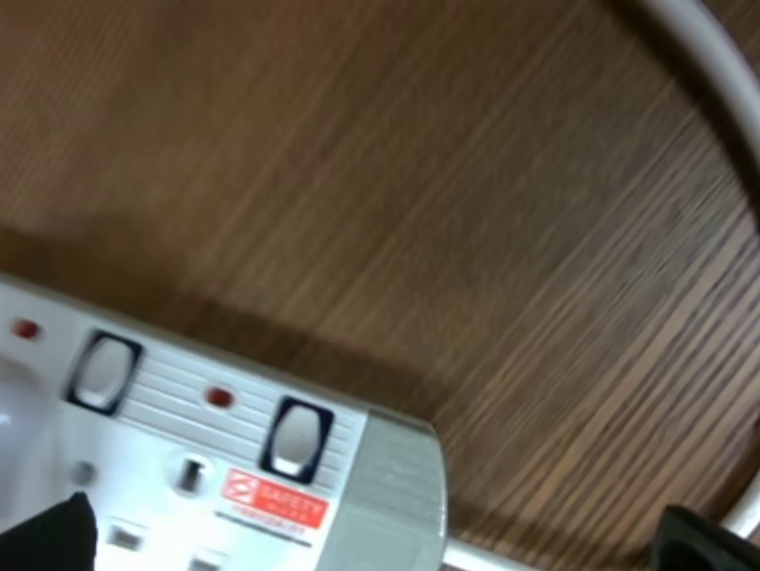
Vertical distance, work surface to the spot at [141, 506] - 3cm.
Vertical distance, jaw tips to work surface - 8cm.
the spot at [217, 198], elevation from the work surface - 0cm.
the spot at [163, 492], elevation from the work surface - 3cm.
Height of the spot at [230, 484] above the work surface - 3cm.
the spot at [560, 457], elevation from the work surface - 0cm.
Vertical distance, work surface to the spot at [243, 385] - 2cm.
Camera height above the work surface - 17cm.
